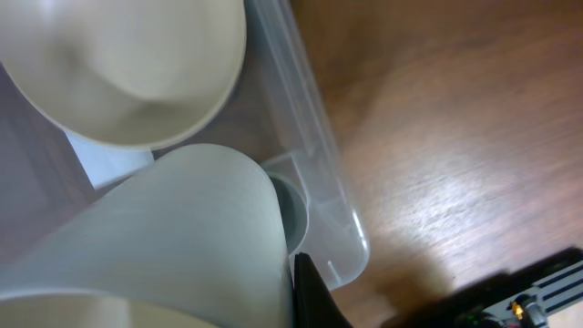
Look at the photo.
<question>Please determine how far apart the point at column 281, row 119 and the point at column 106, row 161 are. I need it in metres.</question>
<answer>roughly 0.196 m</answer>
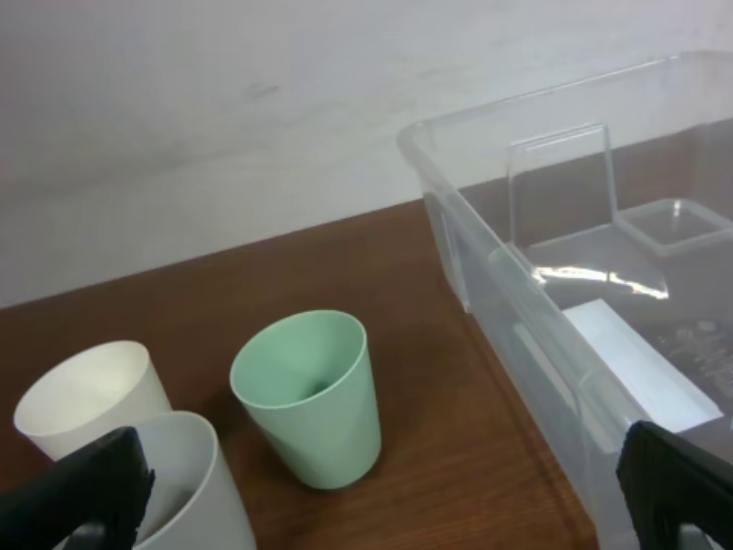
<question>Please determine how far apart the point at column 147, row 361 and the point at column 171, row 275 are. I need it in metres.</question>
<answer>roughly 0.329 m</answer>
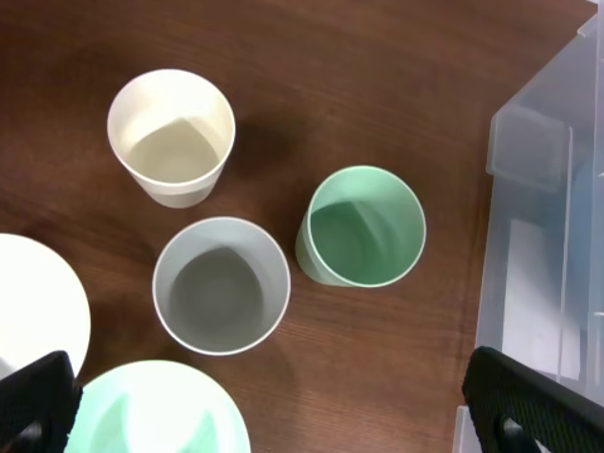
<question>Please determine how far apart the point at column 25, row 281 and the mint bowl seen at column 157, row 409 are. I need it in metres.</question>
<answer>roughly 0.126 m</answer>
